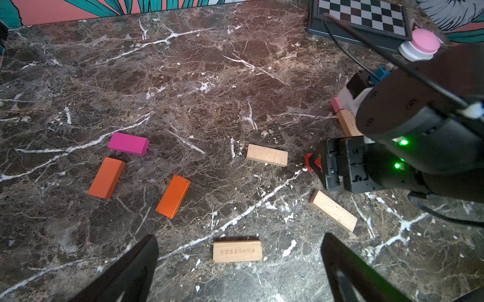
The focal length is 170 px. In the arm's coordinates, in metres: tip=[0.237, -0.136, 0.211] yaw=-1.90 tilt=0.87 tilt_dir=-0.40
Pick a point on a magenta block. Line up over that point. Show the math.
Magenta block: at (128, 143)
Where the gripper would land: (226, 228)
Offset right in the image ≈ -0.176 m
Offset up in the image ≈ 0.129 m
Image right, in the arm's axes = (cos(yaw), sin(yaw)) = (cos(-1.90), sin(-1.90)) = (-0.323, -0.946)
Image up, in the arm's axes = (-sin(yaw), cos(yaw)) = (0.946, -0.323)
Move = offset right × image right + offset up × image up = -0.176 × (-0.323, -0.946) + 0.129 × (0.946, -0.323) = (0.179, 0.125) m
Target = tip + move = (0.237, -0.136) + (0.179, 0.125) = (0.416, -0.011) m
Distance to move = √(0.179² + 0.125²) = 0.218 m
Lined up before moving (within 0.02 m)? 0.218 ≥ 0.02, so no
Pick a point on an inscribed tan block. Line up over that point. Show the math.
Inscribed tan block: at (237, 251)
Where the gripper would land: (226, 228)
Offset right in the image ≈ 0.017 m
Offset up in the image ≈ -0.029 m
Image right, in the arm's axes = (cos(yaw), sin(yaw)) = (cos(-1.90), sin(-1.90)) = (-0.323, -0.946)
Image up, in the arm's axes = (-sin(yaw), cos(yaw)) = (0.946, -0.323)
Move = offset right × image right + offset up × image up = 0.017 × (-0.323, -0.946) + (-0.029) × (0.946, -0.323) = (-0.033, -0.007) m
Target = tip + move = (0.237, -0.136) + (-0.033, -0.007) = (0.204, -0.143) m
Distance to move = √((-0.033)² + (-0.007)²) = 0.034 m
Lined up before moving (within 0.02 m)? 0.034 ≥ 0.02, so no
